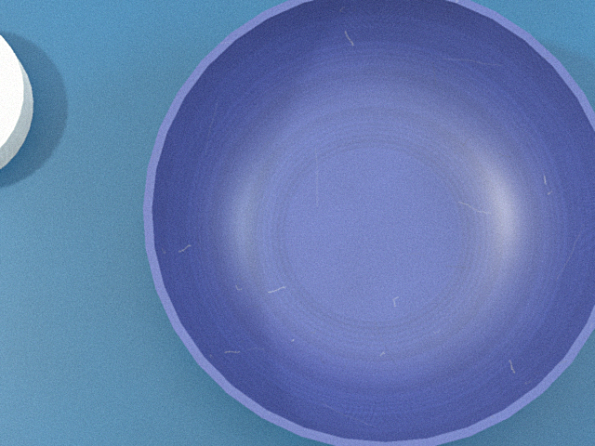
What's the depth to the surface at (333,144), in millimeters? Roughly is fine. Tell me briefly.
488 mm, roughly.
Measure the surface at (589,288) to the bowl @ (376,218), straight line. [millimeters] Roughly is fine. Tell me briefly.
Somewhere around 85 mm.
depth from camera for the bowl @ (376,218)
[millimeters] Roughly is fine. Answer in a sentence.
I'd say 484 mm.
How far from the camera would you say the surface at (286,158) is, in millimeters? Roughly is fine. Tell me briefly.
Maybe 486 mm.
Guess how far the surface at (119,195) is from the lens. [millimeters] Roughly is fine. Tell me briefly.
About 489 mm.
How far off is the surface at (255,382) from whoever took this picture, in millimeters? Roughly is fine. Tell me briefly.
446 mm, roughly.
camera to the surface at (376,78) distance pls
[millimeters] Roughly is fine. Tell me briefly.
Roughly 484 mm from the viewpoint.
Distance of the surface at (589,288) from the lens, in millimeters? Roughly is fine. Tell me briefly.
Estimated at 443 mm.
